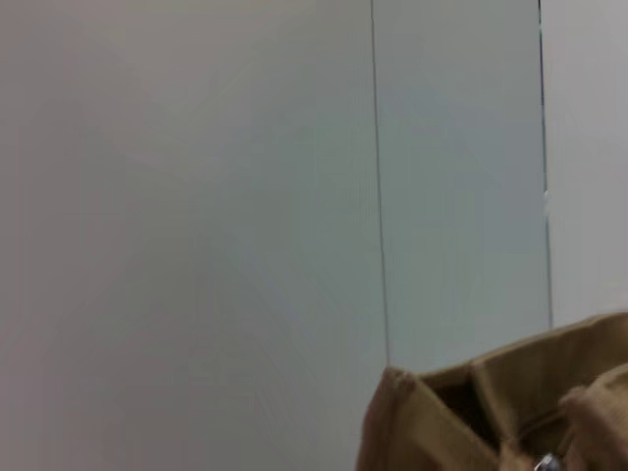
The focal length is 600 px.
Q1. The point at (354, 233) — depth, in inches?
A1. 24.8 in

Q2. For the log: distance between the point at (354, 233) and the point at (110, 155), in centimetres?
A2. 27.1 cm

